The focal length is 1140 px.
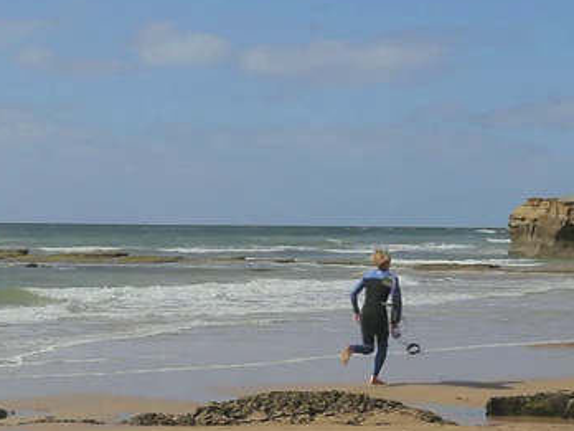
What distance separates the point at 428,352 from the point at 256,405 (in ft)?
19.9

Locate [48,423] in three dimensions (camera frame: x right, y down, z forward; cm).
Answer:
(-191, 167, 925)

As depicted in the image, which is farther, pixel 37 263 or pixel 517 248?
pixel 517 248

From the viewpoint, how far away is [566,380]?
12.5m

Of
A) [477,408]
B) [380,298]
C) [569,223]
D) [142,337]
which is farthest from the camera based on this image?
[569,223]

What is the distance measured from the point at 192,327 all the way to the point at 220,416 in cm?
940

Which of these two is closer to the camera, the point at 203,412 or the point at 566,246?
the point at 203,412

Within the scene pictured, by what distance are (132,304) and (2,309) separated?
119 inches

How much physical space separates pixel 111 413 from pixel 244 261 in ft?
137

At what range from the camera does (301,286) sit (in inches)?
1242

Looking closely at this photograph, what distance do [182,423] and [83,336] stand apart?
8.37 m

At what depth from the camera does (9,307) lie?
2324 cm

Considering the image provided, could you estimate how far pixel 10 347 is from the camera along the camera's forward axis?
51.0 feet

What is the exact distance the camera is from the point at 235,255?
62.0 meters

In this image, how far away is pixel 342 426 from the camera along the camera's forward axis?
29.2 ft

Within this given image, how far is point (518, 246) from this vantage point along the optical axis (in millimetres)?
60676

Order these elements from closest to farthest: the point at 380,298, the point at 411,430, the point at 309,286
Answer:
1. the point at 411,430
2. the point at 380,298
3. the point at 309,286

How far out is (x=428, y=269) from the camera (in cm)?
4458

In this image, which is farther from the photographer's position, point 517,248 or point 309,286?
point 517,248

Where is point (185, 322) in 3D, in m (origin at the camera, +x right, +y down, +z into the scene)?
(-1.74, 1.84, 19.73)

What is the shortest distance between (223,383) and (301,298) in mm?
14813

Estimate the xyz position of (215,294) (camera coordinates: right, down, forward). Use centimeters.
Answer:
(-173, 191, 2765)

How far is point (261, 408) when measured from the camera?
9628mm
